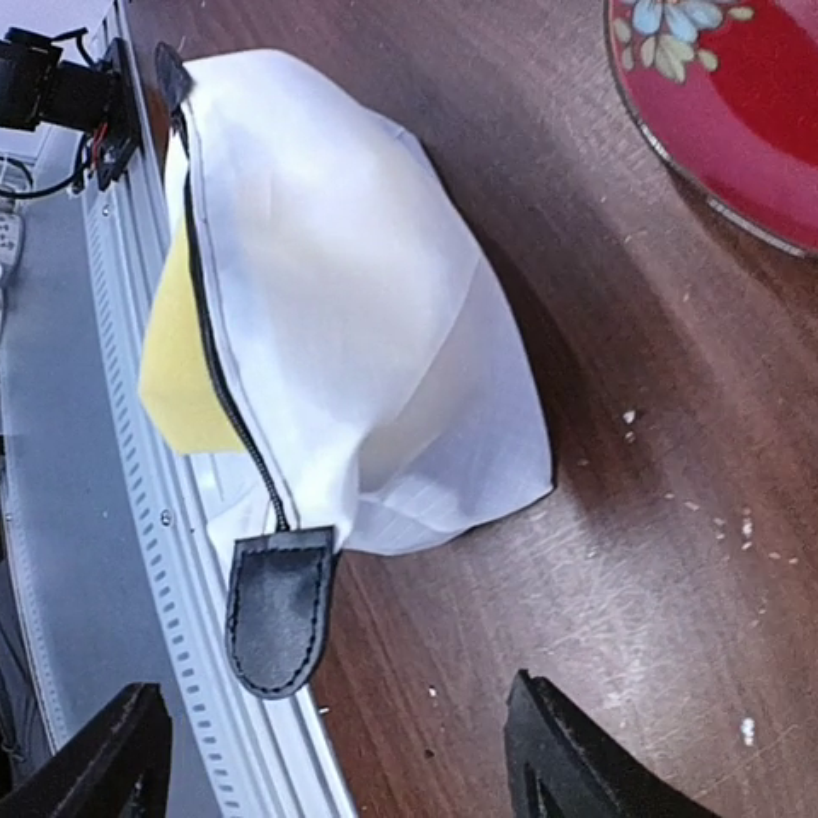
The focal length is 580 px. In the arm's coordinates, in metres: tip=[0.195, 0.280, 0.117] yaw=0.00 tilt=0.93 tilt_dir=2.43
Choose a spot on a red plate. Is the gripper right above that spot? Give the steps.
Red plate: at (740, 89)
Going straight down, the gripper lands at: (575, 604)
Gap right in the image ≈ 0.078 m
Gap up in the image ≈ 0.146 m
Image right, in the arm's axes = (cos(yaw), sin(yaw)) = (cos(0.00), sin(0.00)) = (1.000, 0.000)
Image up, in the arm's axes = (-sin(yaw), cos(yaw)) = (0.000, 1.000)
Move = gap right * image right + gap up * image up = 0.078 * (1.000, 0.000) + 0.146 * (0.000, 1.000) = (0.078, 0.146) m
New position = tip + move = (0.195, 0.280) + (0.078, 0.146) = (0.273, 0.426) m
Distance to move = sqrt(0.078^2 + 0.146^2) = 0.166 m
Lined up (within 0.02 m)? 0.166 >= 0.02, so no
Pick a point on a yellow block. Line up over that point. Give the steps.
Yellow block: at (176, 392)
Going straight down, the gripper lands at: (575, 604)
Gap right in the image ≈ -0.060 m
Gap up in the image ≈ 0.065 m
Image right, in the arm's axes = (cos(yaw), sin(yaw)) = (cos(0.00), sin(0.00)) = (1.000, 0.000)
Image up, in the arm's axes = (-sin(yaw), cos(yaw)) = (0.000, 1.000)
Move = gap right * image right + gap up * image up = -0.060 * (1.000, 0.000) + 0.065 * (0.000, 1.000) = (-0.060, 0.065) m
New position = tip + move = (0.195, 0.280) + (-0.060, 0.065) = (0.135, 0.345) m
Distance to move = sqrt((-0.060)^2 + 0.065^2) = 0.088 m
Lined up before the move (within 0.02 m)? 0.088 >= 0.02, so no
